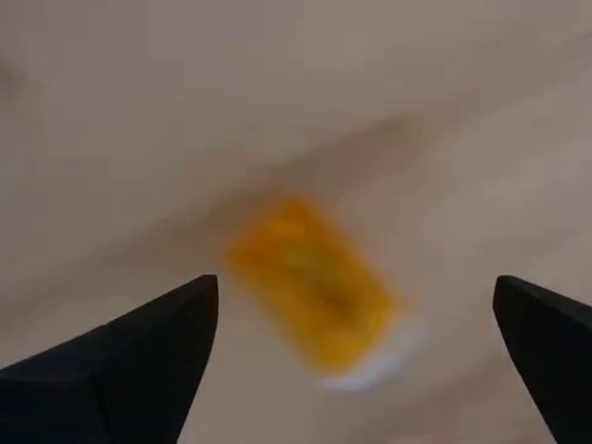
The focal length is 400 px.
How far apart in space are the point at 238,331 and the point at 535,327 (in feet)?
0.400

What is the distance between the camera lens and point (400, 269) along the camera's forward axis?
18.1 cm

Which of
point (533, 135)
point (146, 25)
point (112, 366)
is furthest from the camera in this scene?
point (533, 135)

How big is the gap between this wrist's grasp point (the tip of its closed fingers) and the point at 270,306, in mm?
74

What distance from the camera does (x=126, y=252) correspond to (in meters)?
0.168

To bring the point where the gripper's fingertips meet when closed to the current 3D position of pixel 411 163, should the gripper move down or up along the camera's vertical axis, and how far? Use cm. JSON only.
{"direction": "up", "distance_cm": 4.7}

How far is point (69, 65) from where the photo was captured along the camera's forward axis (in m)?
0.161

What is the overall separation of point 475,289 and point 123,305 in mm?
158

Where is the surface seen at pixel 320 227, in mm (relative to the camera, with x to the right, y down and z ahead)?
(11, 2, 175)

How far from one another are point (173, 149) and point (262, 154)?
36 millimetres

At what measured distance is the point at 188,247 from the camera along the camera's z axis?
0.558 feet

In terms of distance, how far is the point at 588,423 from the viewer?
70 millimetres

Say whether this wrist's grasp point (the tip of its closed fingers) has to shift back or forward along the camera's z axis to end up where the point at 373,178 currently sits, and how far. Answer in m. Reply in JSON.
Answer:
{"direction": "forward", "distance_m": 0.068}

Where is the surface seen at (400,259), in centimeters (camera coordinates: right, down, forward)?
(4.8, 1.7, 18.0)

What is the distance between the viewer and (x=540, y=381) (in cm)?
8.3

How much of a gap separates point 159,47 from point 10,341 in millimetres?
131

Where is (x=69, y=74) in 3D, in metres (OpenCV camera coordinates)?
(-0.087, -0.057, 0.161)

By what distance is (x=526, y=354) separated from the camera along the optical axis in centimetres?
8.8

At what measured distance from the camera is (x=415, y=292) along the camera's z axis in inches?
7.17

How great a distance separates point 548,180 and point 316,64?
0.125 m

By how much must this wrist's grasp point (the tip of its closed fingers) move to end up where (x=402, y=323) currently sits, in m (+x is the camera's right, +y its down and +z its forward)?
(0.031, 0.027, 0.074)

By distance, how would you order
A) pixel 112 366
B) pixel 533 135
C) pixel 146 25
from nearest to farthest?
pixel 112 366, pixel 146 25, pixel 533 135

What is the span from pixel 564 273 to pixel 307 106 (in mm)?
151

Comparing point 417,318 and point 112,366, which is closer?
point 112,366

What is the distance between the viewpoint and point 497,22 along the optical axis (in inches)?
6.99

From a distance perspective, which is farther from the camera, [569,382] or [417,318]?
[417,318]
